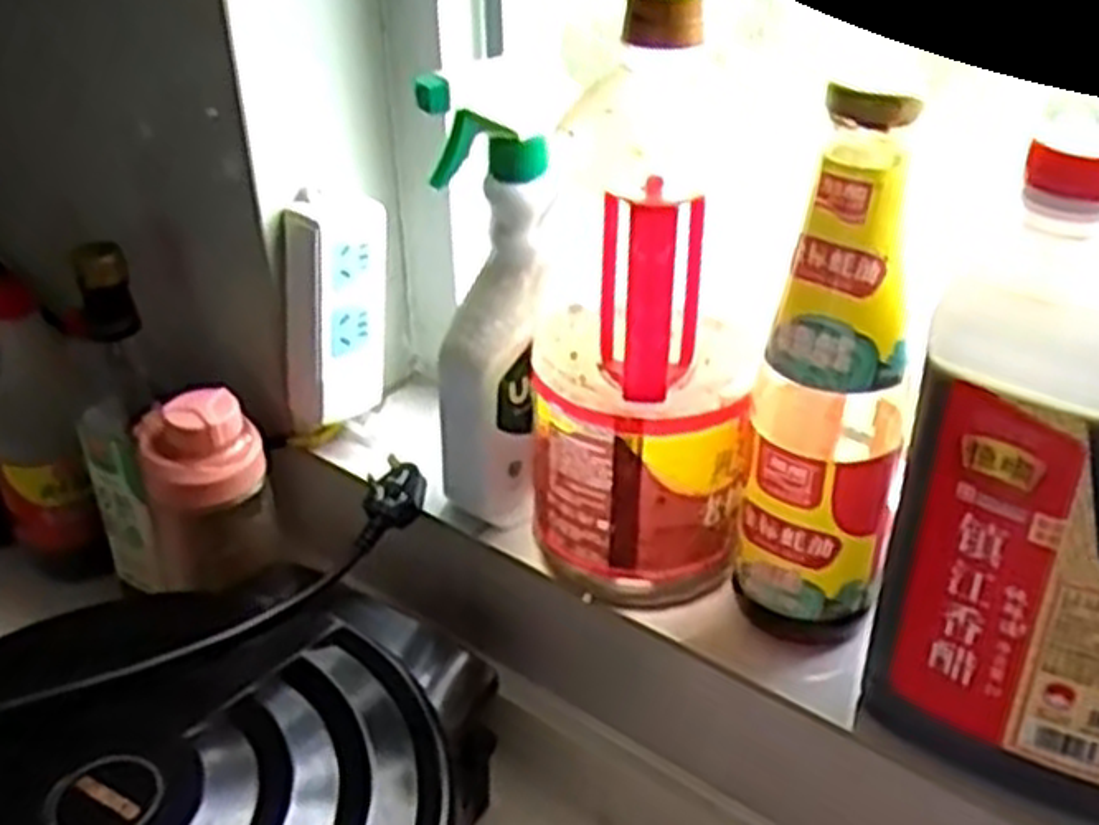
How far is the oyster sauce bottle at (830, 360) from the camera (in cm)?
49.8
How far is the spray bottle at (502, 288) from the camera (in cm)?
57.3
